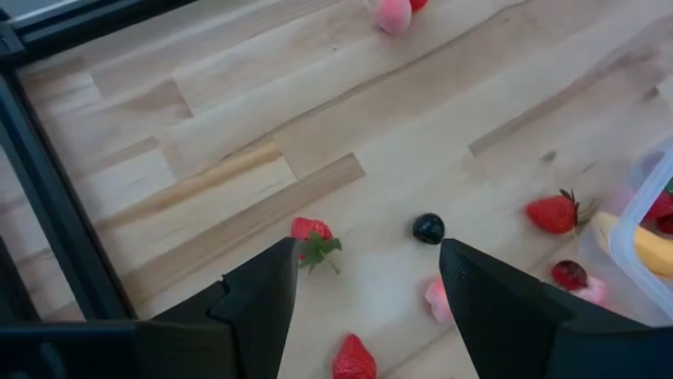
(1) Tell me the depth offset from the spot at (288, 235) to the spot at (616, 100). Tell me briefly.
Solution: Close to 11.9 centimetres.
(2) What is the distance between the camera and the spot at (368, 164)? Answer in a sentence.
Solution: It's 27.4 centimetres away.
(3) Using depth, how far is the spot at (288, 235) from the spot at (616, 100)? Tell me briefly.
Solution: ~37.9 centimetres
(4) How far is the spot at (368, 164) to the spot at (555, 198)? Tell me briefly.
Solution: About 16.4 centimetres.
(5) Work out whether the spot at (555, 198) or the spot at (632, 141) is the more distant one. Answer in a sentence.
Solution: I'd go with the spot at (632, 141).
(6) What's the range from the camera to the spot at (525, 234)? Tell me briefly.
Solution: 29.1 centimetres, roughly.
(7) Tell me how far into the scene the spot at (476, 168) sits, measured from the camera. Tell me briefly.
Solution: Approximately 29.8 centimetres.
